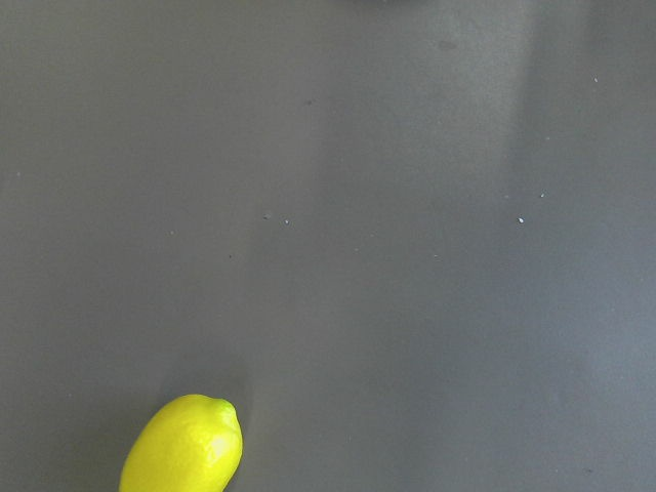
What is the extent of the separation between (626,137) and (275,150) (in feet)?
0.834

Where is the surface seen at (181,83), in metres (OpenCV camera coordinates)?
(-0.118, -0.129, 0.380)

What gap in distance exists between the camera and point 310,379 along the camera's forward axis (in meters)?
0.333

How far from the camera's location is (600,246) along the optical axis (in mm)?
326

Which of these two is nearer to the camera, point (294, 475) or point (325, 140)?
point (294, 475)

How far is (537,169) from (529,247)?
0.057 metres

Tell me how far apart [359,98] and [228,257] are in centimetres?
15.6

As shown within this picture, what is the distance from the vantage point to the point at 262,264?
35.0cm

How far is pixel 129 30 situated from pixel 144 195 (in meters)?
0.144

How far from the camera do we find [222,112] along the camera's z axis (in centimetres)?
37.3

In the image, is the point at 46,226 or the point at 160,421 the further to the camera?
the point at 46,226

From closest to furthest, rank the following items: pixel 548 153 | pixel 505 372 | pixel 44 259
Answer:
pixel 505 372
pixel 548 153
pixel 44 259

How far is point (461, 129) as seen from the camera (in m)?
0.350

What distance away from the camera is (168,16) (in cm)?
39.1

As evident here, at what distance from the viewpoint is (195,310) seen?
0.350 meters

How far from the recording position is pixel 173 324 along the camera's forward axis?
1.147ft

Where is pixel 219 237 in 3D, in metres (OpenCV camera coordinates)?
(-0.082, -0.005, 0.357)

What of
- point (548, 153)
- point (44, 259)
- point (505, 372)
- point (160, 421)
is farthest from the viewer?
point (44, 259)

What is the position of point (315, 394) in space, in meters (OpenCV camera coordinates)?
(-0.010, 0.104, 0.331)

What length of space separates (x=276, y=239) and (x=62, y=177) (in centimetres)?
18.3

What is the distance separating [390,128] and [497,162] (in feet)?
0.269

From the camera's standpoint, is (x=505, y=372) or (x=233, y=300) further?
(x=233, y=300)

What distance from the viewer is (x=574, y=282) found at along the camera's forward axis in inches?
12.75
